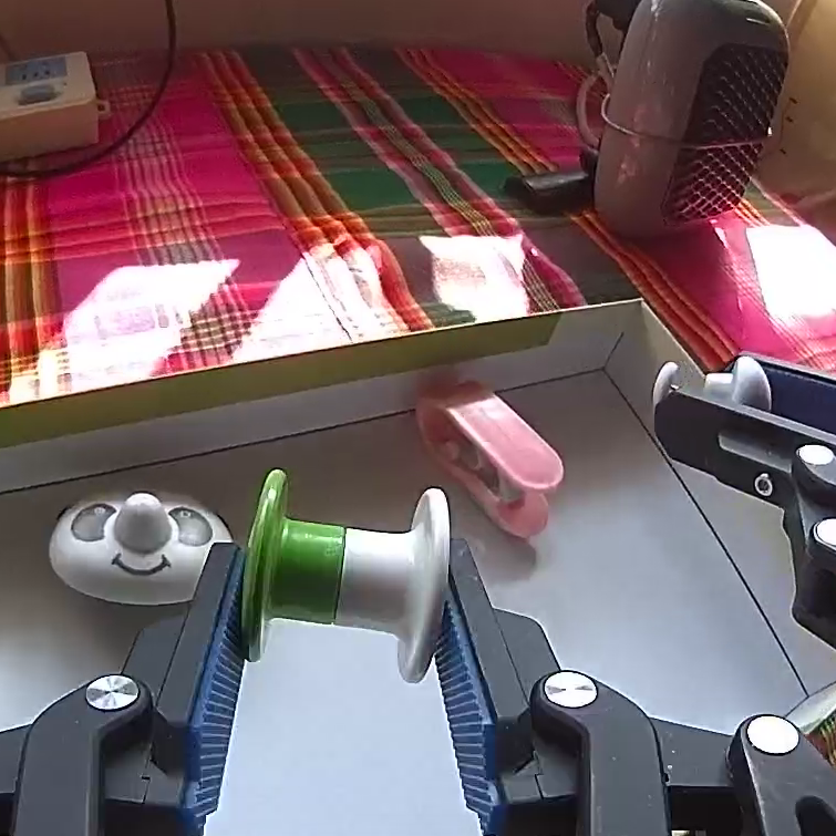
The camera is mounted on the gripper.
If the power strip tows the pink clip behind it, which way is the pair heading in the image, right or left?
Answer: left
To reach the power strip from the image centre, should the gripper move towards or away from the image's left edge?
Answer: towards
